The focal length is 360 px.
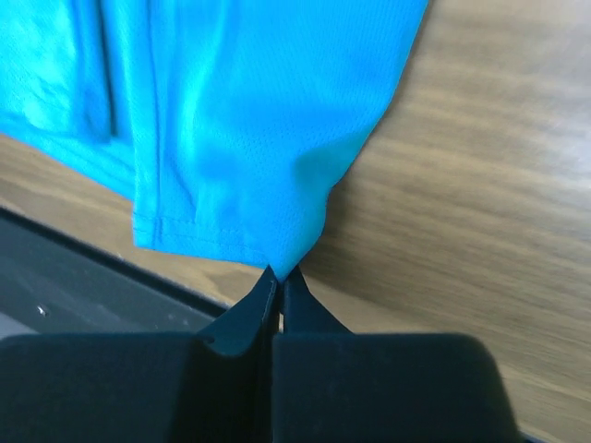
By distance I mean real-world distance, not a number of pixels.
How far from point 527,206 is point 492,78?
39mm

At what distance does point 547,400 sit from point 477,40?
134 mm

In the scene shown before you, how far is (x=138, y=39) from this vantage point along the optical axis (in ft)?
0.402

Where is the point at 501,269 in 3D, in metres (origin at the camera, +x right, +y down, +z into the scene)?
(0.067, 0.015, 0.119)

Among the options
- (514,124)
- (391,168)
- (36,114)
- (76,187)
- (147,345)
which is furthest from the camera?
(76,187)

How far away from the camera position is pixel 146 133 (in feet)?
0.460

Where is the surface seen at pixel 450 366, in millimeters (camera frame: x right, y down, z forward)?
(14, 13, 32)

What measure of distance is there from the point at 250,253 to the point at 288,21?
88 millimetres

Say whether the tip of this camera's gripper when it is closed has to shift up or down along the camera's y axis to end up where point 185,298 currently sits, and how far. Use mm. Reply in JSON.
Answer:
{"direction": "down", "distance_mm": 23}

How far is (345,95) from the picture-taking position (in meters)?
0.106

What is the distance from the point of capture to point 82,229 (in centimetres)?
20.9

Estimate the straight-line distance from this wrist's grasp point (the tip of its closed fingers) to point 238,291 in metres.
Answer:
0.041

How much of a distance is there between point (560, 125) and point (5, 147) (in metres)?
0.254

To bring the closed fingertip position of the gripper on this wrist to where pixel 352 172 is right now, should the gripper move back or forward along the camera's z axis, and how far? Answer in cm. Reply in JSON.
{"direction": "back", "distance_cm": 2.6}

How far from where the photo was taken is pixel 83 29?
0.412 ft

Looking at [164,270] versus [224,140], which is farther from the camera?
[164,270]

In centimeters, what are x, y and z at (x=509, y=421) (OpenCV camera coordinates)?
(1.8, 1.6, 3.0)

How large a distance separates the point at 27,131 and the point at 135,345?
19.1 centimetres

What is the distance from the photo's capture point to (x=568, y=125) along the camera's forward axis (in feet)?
0.301

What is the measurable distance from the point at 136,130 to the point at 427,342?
0.456 ft

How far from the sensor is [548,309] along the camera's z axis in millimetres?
119

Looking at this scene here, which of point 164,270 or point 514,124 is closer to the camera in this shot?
point 514,124

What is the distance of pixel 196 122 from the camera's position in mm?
126

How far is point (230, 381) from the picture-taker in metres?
0.048

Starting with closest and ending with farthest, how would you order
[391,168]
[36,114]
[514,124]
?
1. [514,124]
2. [391,168]
3. [36,114]

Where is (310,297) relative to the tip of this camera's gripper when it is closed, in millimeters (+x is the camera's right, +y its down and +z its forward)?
(10, 2, -45)

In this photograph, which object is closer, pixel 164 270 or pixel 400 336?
pixel 400 336
